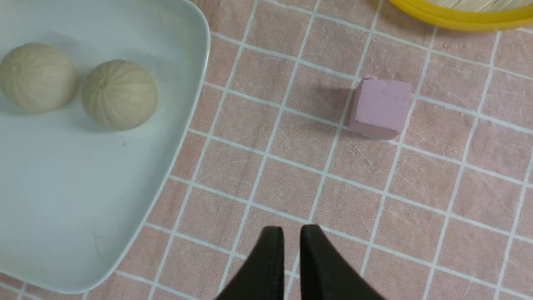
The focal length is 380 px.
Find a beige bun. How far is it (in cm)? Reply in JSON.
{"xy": [38, 77], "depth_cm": 26.6}
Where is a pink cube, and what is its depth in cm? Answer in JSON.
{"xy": [379, 107], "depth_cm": 26.4}
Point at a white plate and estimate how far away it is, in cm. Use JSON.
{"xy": [83, 199], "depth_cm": 29.0}
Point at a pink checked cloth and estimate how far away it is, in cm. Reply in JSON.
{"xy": [437, 187], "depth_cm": 29.0}
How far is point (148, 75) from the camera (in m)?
0.278
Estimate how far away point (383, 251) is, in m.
0.285
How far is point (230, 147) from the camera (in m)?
0.301
